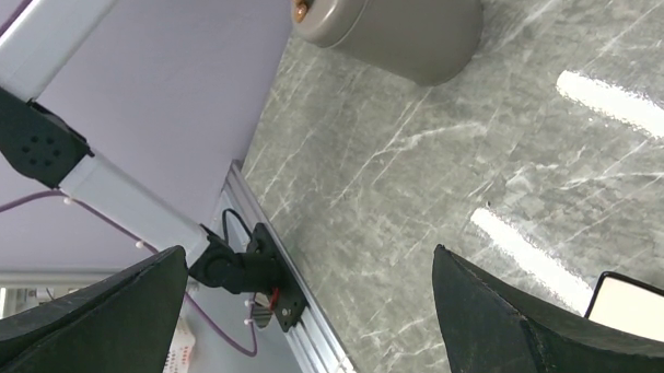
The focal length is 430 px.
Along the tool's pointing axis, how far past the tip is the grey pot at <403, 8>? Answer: approximately 0.280 meters
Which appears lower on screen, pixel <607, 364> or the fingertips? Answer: pixel <607, 364>
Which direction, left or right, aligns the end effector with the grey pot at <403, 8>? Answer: right
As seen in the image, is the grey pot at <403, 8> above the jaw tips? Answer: yes
